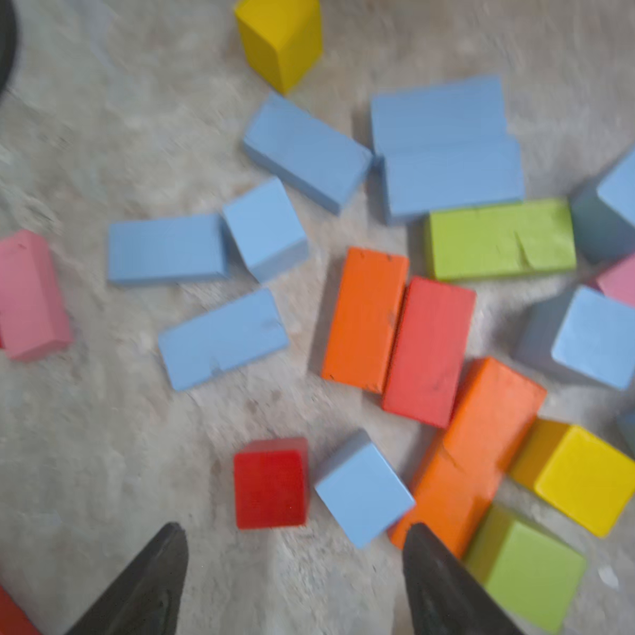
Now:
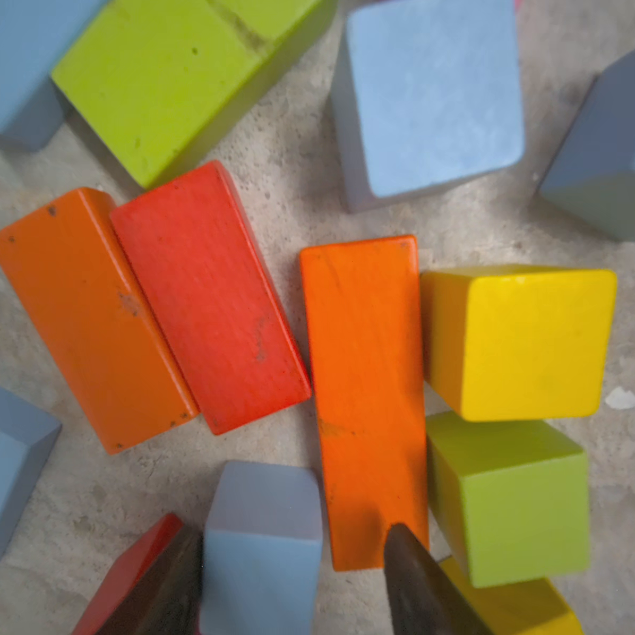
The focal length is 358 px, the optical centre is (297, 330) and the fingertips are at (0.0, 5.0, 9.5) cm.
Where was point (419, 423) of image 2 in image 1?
[492, 489]
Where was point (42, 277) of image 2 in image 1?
[361, 278]
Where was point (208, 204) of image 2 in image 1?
[459, 306]
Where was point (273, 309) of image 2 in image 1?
[456, 372]
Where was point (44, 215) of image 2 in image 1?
[384, 257]
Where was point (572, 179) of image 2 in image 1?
out of view
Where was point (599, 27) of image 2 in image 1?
out of view
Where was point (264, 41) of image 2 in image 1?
[529, 265]
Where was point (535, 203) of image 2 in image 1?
[611, 426]
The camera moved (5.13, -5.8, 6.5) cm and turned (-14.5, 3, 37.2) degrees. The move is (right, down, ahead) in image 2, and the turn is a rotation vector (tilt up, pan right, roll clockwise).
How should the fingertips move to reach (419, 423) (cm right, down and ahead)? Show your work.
Match in image 1: (492, 489)
Lens distortion: small
Corrected for the turn = (492, 489) rotated by (14.5, -3, -37.2) degrees = (489, 261)
Shift in y = 261 − 423 = -162 px
Pixels from centre = 261 − 330 = -69 px
Depth = (focal length × move down − pixels from centre × move ahead) / shift = (358 × (-5.8) − (-69) × 6.5) / (-162) = (-2076.4 − (-448.5)) / (-162) = -1627.9 / (-162) = 10.0 cm
Right of the camera = (x − centre x) × depth / focal length = (419 − 297) × 10.0 / 358 = 3.4 cm
Down from the camera = (y − centre y) × depth / focal length = (423 − 330) × 10.0 / 358 = 2.6 cm
Offset = (right, down, depth) − fingertips = (3.4, 2.6, 10.0) − (0.0, 5.0, 9.5) = (3.4, -2.4, 0.5) cm
Would the fingertips close on that exact spot? no
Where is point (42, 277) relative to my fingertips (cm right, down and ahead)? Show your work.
Match in image 1: (361, 278)
Lens distortion: small
Corrected for the turn = (361, 278) rotated by (14.5, -3, -37.2) degrees = (270, 161)
Shift in x = 270 − 42 = 228 px
Pixels from centre = 270 − 297 = -27 px
Depth = (focal length × move right − pixels from centre × move ahead) / shift = (358 × 5.13 − (-27) × 6.5) / 228 = (1836.54 − (-175.5)) / 228 = 2012.04 / 228 = 8.8 cm
Right of the camera = (x − centre x) × depth / focal length = (42 − 297) × 8.8 / 358 = -6.3 cm
Down from the camera = (y − centre y) × depth / focal length = (277 − 330) × 8.8 / 358 = -1.3 cm
Offset = (right, down, depth) − fingertips = (-6.3, -1.3, 8.8) − (0.0, 5.0, 9.5) = (-6.3, -6.3, -0.7) cm
Would the fingertips close on that exact spot? no
